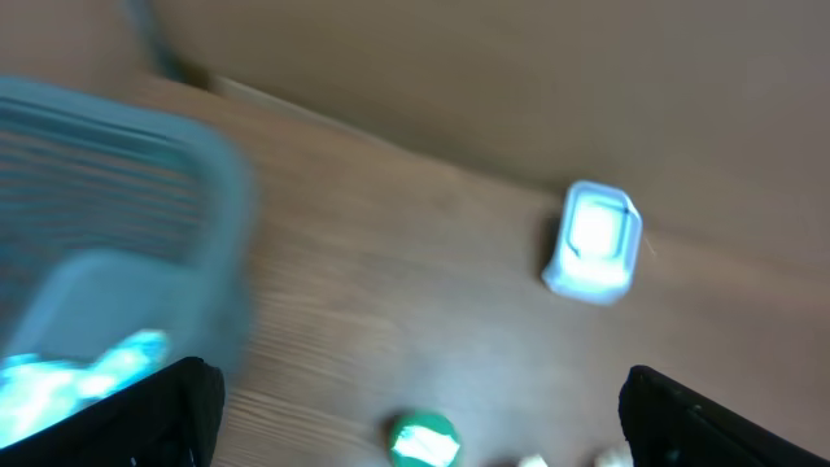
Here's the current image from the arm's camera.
(1) What is the distance that the fingertips are from the green lid, in centimetres? No need to be exact.
Solution: 34
